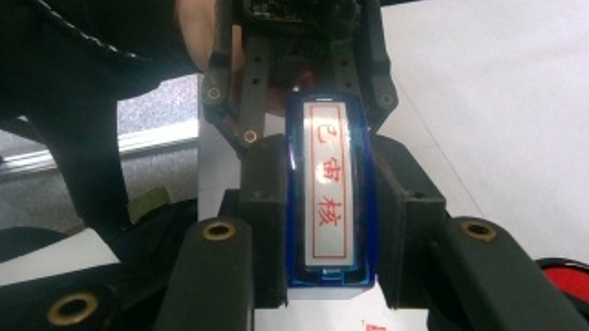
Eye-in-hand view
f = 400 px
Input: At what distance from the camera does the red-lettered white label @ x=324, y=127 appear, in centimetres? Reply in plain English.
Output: The range from the camera to the red-lettered white label @ x=324, y=127 is 9.3 cm.
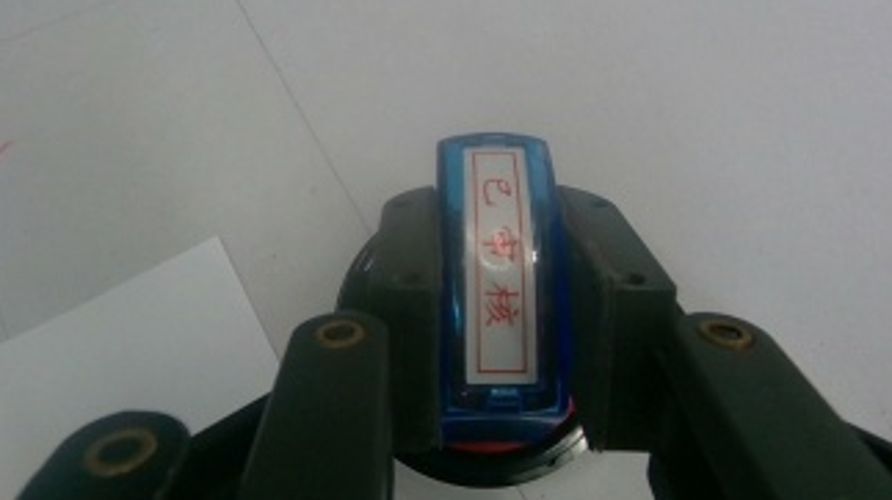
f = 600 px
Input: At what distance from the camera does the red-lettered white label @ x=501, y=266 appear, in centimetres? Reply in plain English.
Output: The range from the camera to the red-lettered white label @ x=501, y=266 is 8.3 cm.
